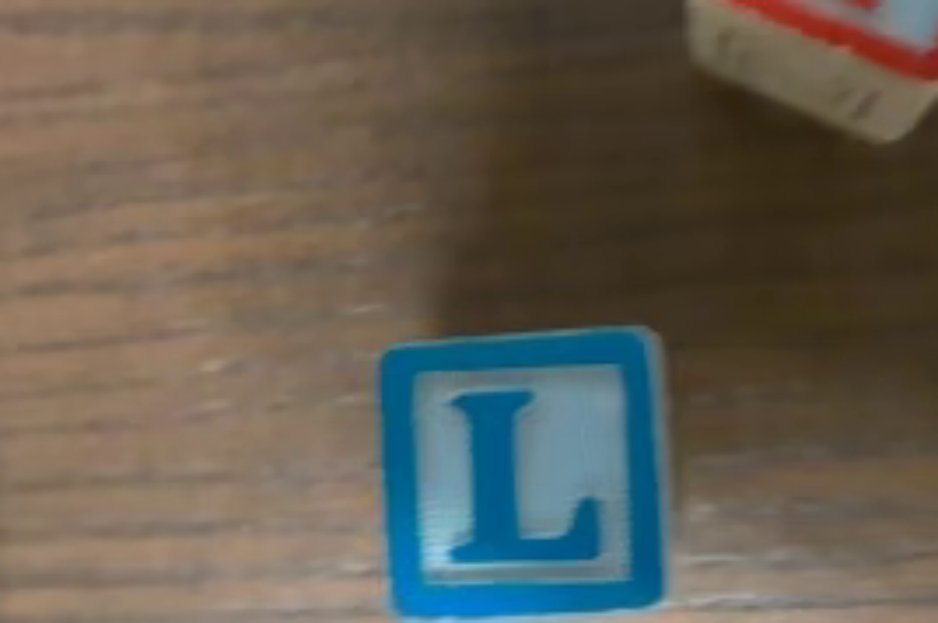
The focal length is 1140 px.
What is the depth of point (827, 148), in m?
0.148
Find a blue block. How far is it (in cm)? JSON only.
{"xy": [526, 449], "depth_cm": 12.1}
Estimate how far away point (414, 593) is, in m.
0.122
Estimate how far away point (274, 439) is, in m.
0.156
